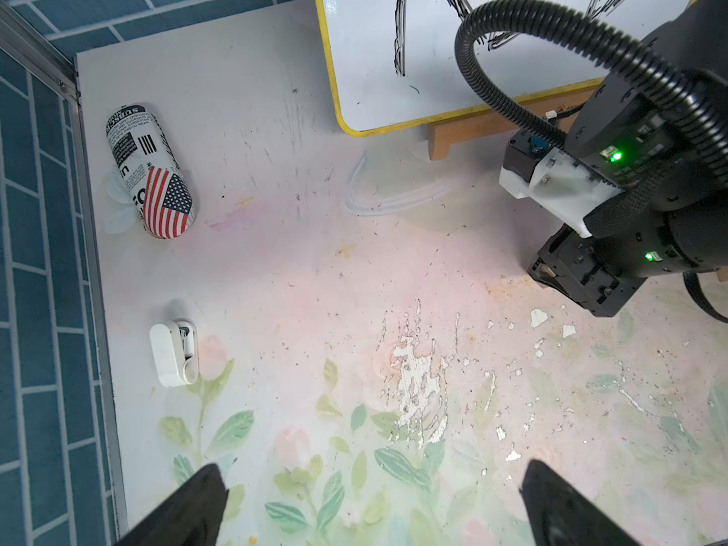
Hey, which is nearer the camera, the spot at pixel column 37, row 431 or the spot at pixel column 222, row 48? Return JSON.
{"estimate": "spot at pixel column 37, row 431"}
Hey, which is nearer the camera, the spot at pixel column 646, row 79 or the spot at pixel column 277, row 214? Return JSON.
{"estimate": "spot at pixel column 646, row 79"}
What's the distance to the spot at pixel column 392, row 346 from the camera position in cm? A rough figure will do. Return JSON.
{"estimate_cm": 34}
What's the depth to the spot at pixel column 370, row 235 in cm? A rough figure will do. Return JSON.
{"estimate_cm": 36}
The spot at pixel column 470, row 499 closer than 60 centimeters to the lens? Return JSON.
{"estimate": true}
Any idea how far the spot at pixel column 646, row 79 is from the spot at pixel column 222, row 48 in cm? A rough figure will do. Return JSON.
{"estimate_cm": 47}
How much distance lies between the spot at pixel column 37, row 431 and the spot at pixel column 277, row 214, point to point in cm? A rough figure will do. Return JSON.
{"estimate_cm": 32}
